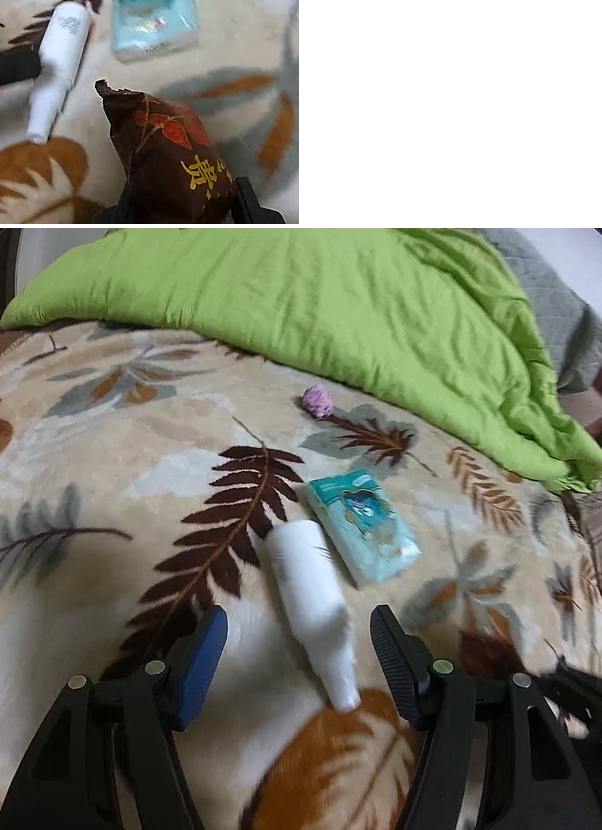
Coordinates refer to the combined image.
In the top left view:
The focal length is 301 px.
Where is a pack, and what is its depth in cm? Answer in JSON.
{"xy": [154, 13], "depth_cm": 18.1}
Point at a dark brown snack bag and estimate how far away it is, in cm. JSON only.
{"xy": [172, 159], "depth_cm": 9.7}
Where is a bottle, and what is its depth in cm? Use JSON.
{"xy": [64, 47], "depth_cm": 18.4}
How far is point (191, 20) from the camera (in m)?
0.177
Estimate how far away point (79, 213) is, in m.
0.141
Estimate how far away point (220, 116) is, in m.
0.159
